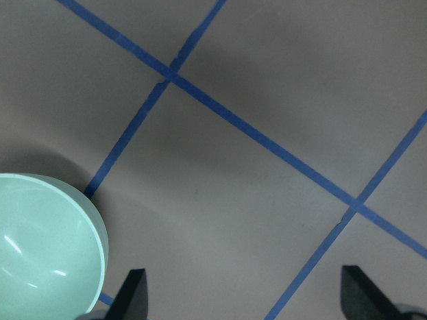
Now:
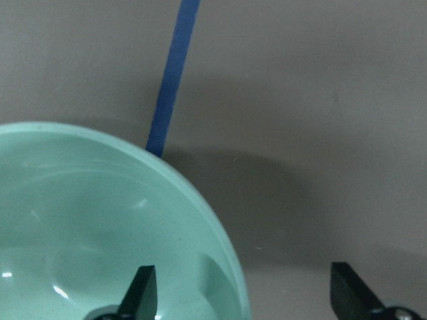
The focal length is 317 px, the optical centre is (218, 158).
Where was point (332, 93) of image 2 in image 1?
[197, 176]
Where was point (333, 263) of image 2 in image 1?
on the gripper
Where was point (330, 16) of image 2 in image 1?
[207, 136]
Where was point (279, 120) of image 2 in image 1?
[165, 181]
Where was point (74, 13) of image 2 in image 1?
[67, 88]
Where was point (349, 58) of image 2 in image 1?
[211, 161]
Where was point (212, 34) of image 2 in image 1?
[142, 125]
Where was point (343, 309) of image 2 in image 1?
on the gripper
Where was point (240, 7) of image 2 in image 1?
[161, 116]
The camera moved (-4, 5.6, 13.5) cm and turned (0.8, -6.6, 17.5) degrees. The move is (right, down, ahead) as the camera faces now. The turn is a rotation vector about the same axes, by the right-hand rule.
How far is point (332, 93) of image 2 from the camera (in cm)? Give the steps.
Match in image 1: (197, 176)
Lens distortion: small
Without the rotation = (197, 176) rotated by (-0.8, 6.6, -17.5) degrees = (240, 180)
Shift in x = 240 - 332 = -92 px
Pixels from centre = 240 - 218 = 22 px
Depth = (focal length * move right - pixels from centre * move ahead) / shift = (317 * (-4) - 22 * 13.5) / (-92) = (-1268 - 297) / (-92) = -1565 / (-92) = 17.0 cm
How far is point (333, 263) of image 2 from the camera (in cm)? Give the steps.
Match in image 1: it moves with the camera, so can't triangulate
Depth ~ 14.5 cm
